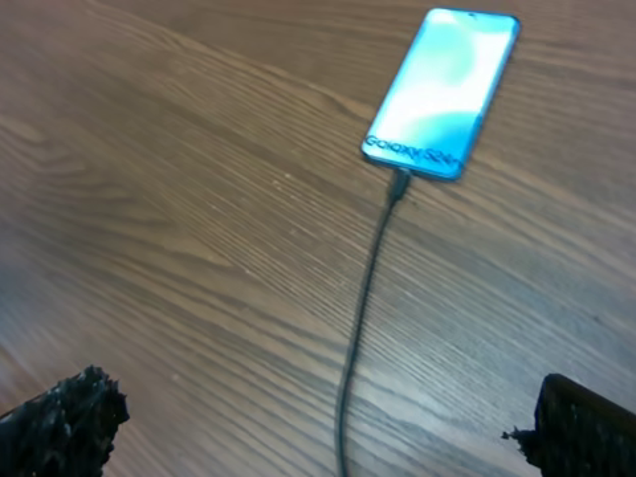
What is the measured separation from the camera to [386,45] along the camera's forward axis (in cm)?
36.2

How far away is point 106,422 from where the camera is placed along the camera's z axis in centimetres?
9.1

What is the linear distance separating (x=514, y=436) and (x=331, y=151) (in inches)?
8.79

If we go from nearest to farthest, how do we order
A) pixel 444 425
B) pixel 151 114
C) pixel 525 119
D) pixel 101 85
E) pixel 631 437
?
pixel 631 437, pixel 444 425, pixel 525 119, pixel 151 114, pixel 101 85

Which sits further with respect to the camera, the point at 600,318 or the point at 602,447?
the point at 600,318

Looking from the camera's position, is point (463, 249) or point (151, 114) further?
point (151, 114)

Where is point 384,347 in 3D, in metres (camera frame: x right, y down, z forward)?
(0.041, 0.067, 0.262)

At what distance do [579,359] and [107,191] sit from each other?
0.368 metres

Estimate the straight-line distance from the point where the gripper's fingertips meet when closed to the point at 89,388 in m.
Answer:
0.049

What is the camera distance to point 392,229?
0.292 m

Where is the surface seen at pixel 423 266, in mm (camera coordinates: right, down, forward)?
(68, 18, 276)

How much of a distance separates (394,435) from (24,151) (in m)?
0.419

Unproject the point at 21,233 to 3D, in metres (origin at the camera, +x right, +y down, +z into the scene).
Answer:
(-0.255, -0.004, 0.374)

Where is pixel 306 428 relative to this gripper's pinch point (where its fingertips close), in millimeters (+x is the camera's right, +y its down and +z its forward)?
(-9, 78, 159)

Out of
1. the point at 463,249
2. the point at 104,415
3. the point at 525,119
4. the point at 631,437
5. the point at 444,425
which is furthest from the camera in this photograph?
the point at 525,119

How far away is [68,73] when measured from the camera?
0.455 meters

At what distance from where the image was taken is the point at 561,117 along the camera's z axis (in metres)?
0.296

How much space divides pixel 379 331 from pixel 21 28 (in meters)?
0.553

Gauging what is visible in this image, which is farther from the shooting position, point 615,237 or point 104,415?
point 615,237

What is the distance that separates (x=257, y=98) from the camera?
37.2cm

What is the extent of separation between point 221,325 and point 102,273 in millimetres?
114

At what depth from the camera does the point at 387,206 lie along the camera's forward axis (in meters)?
0.297

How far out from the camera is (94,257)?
0.344 metres

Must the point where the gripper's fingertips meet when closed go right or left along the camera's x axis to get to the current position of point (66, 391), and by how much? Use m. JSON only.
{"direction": "left", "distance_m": 0.049}

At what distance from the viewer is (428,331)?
10.20 inches

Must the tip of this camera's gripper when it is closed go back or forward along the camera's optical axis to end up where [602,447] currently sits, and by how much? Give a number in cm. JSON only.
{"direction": "back", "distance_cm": 2.3}

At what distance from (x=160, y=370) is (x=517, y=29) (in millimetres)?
364
